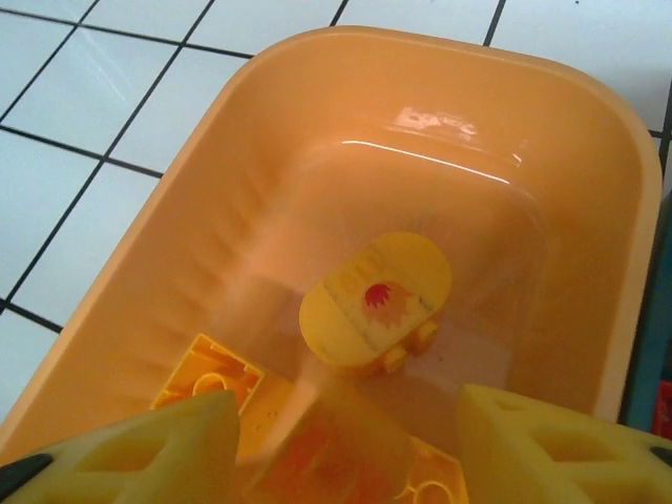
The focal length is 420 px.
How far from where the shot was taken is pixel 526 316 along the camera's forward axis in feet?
0.579

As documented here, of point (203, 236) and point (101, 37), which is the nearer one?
point (203, 236)

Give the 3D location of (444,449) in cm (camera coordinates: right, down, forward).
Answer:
(4.3, 7.7, 16.4)

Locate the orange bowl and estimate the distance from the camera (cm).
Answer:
(126, 242), 15.0 cm

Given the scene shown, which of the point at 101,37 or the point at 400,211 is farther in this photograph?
the point at 101,37

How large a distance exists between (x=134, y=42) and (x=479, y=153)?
0.260 m

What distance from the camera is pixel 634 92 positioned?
217 mm

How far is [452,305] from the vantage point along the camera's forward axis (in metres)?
0.185

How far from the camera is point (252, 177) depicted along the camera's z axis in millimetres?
200

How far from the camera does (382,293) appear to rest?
159mm

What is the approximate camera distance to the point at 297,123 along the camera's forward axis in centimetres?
20.6

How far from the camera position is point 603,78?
223 mm

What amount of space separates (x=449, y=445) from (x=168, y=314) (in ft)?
0.420

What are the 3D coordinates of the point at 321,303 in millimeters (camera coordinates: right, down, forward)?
(-5, 18, 161)

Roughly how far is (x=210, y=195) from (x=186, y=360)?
0.228 ft

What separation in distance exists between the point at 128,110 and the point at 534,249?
260 millimetres

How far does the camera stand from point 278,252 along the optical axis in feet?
0.691

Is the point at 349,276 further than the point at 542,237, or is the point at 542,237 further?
the point at 542,237
